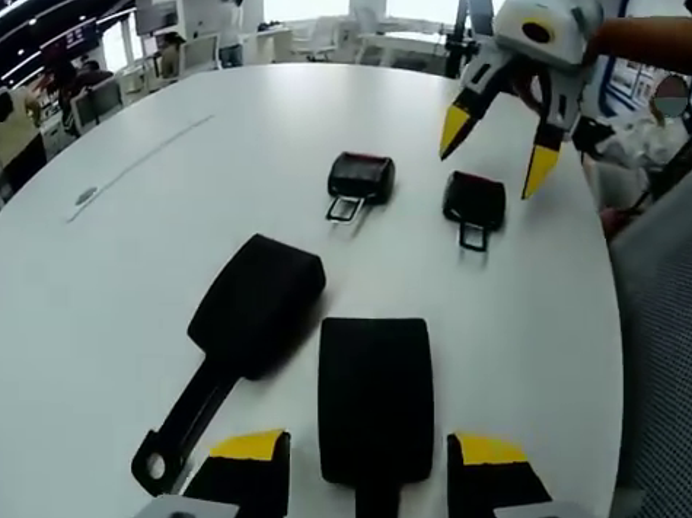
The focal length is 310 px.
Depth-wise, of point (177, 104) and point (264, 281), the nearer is point (264, 281).
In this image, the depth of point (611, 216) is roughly 23.4 centimetres.
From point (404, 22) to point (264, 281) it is 355.9 centimetres.
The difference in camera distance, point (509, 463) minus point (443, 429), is -5.7 centimetres.
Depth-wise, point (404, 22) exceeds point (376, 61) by 63.8 centimetres.
